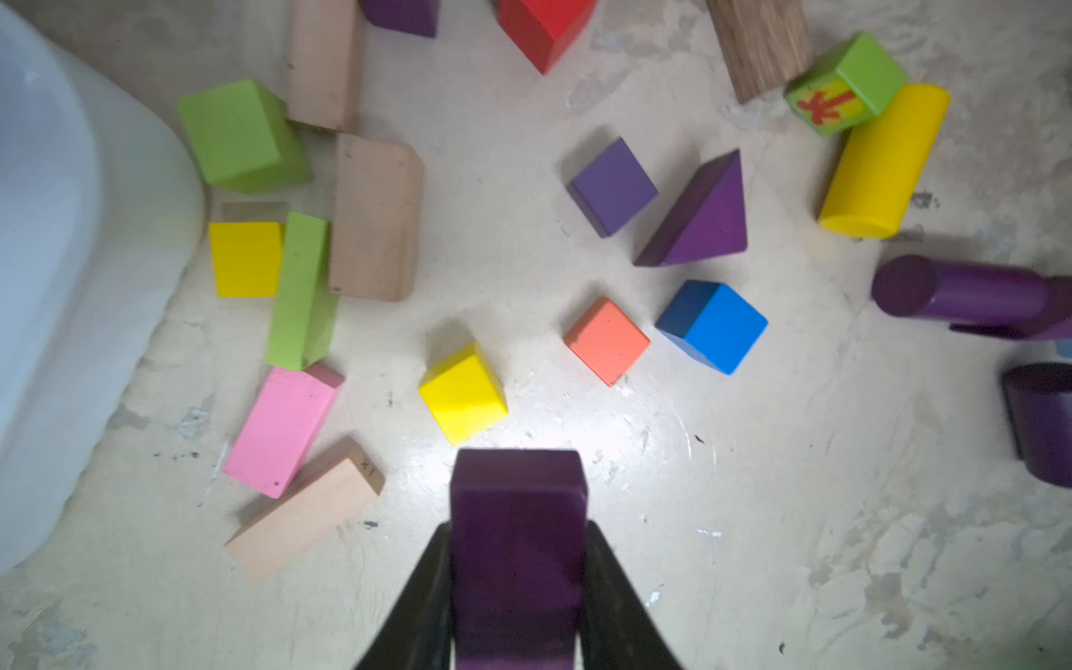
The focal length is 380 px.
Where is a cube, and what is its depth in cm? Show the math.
Pixel: (615, 185)
Edge pixels: (590, 162), (634, 215)
Span in the image = √((634 - 590)² + (215 - 162)²) = 69 px
True span ≈ 3.0 cm
Depth = focal length · true span / span in the image = 380 · 3.0 / 69 = 16.5 cm
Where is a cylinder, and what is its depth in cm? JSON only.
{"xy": [957, 296], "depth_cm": 17.6}
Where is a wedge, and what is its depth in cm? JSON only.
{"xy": [699, 218], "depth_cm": 16.1}
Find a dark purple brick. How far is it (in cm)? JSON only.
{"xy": [516, 522], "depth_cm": 7.4}
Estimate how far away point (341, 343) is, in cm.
18.4
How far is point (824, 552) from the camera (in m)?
0.224
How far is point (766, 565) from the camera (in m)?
0.222
